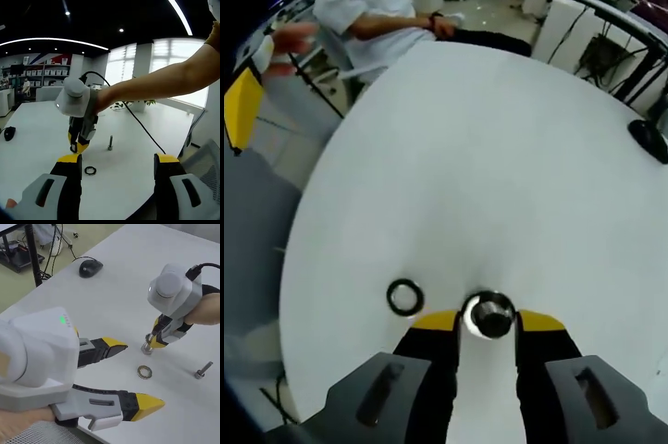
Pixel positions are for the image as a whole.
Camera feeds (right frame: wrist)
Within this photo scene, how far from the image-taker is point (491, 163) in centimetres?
18.3

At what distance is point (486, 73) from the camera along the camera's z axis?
0.717 ft

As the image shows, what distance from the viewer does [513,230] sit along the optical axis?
0.17 m

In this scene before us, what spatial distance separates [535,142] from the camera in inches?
7.32

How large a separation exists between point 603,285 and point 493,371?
0.14 metres

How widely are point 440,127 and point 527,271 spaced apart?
0.565ft

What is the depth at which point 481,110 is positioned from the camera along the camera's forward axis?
200mm

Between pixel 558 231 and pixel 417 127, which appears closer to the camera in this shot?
pixel 558 231

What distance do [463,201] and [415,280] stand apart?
0.08 metres

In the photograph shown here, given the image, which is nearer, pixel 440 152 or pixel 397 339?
pixel 397 339

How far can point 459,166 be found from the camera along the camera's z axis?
184mm

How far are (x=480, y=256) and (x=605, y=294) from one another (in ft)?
0.47

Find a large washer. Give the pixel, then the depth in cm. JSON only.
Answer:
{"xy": [390, 298], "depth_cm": 16.1}

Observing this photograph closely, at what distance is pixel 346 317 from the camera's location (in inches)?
6.30

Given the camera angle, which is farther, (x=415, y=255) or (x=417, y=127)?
(x=417, y=127)

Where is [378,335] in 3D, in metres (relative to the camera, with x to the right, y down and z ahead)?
(-0.067, 0.103, 0.155)

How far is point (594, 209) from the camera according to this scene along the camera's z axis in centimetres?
16.4

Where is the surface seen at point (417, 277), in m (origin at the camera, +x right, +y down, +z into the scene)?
(-0.025, 0.047, 0.164)
